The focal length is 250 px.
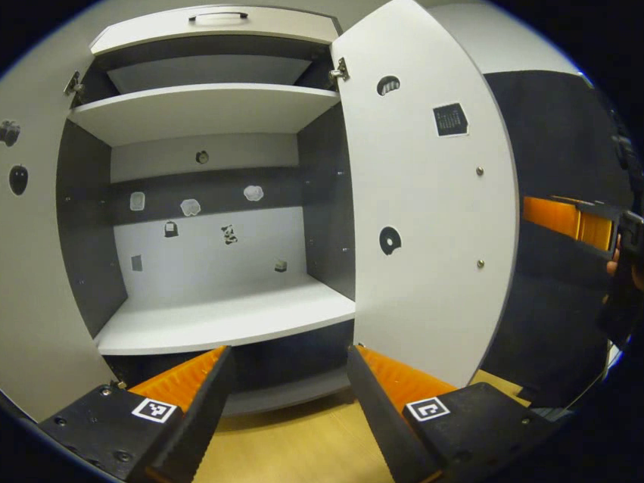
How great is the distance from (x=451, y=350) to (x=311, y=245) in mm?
447

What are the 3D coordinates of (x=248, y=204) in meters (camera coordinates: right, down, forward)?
(-0.183, -0.108, 0.581)

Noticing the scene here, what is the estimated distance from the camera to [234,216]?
57.0 centimetres

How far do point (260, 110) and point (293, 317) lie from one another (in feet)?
1.531

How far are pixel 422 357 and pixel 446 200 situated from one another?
0.735ft

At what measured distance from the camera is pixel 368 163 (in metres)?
0.341

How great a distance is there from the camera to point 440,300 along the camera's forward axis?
25.1 cm

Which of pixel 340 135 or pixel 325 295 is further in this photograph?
pixel 325 295

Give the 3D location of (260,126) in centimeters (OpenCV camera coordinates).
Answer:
(-14.1, -32.2, 51.6)

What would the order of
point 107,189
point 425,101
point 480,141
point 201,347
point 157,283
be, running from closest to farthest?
point 480,141, point 425,101, point 201,347, point 107,189, point 157,283

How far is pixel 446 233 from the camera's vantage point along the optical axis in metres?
0.242

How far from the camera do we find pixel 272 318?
1.327 feet

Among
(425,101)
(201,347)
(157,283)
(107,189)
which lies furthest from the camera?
(157,283)

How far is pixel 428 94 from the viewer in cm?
21.5

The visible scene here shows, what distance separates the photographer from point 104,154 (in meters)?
0.357

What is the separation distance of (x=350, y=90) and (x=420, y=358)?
1.569 feet

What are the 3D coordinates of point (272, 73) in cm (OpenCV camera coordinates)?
(-10.8, -49.6, 47.3)

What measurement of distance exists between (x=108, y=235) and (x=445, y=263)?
0.645 m

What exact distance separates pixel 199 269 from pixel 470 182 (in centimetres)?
59.3

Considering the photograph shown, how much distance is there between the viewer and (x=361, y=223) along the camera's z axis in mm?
382

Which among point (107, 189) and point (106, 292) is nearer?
point (106, 292)

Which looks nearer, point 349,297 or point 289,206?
point 349,297

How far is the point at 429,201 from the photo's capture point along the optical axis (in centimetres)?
25.8
